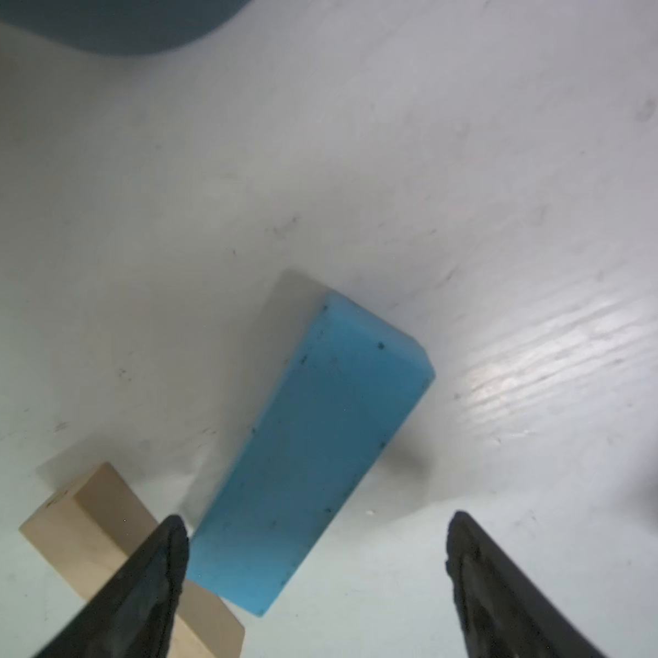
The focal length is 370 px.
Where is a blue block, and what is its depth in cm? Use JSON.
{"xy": [359, 373], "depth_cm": 8.0}
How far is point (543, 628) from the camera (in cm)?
6.0
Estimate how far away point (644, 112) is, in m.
0.07
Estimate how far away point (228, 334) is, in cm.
9.6
